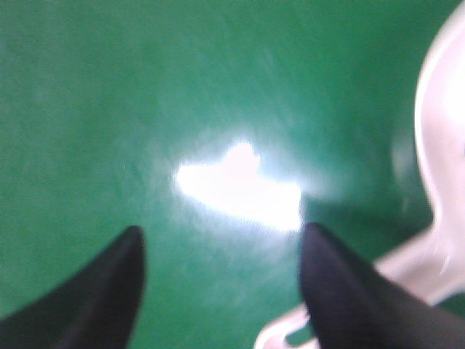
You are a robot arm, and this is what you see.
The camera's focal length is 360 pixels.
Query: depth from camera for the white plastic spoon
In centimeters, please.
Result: 20.5
